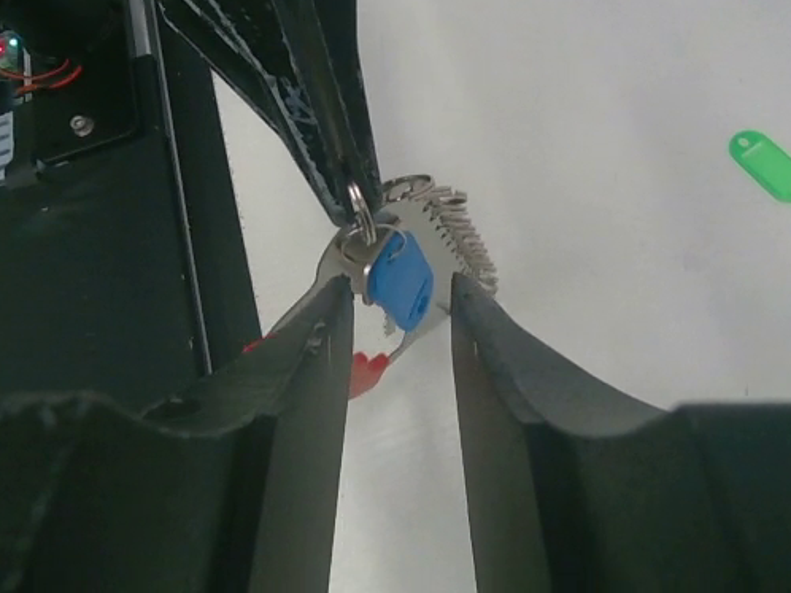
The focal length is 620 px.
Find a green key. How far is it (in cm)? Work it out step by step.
Location: (760, 156)
Edges: (757, 180), (783, 152)
Size in pixels = √((783 − 757)² + (180 − 152)²) = 38 px
Physical size ≈ 2.2 cm
Depth = focal length × physical size / size in pixels = 620 × 2.2 / 38 = 35.9 cm
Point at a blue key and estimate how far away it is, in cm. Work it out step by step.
Location: (399, 283)
Edges: (381, 305), (425, 259)
Size in pixels = √((425 − 381)² + (305 − 259)²) = 64 px
Physical size ≈ 1.8 cm
Depth = focal length × physical size / size in pixels = 620 × 1.8 / 64 = 17.4 cm
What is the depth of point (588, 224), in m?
0.336
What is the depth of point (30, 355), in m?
0.343
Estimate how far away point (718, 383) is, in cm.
29.8
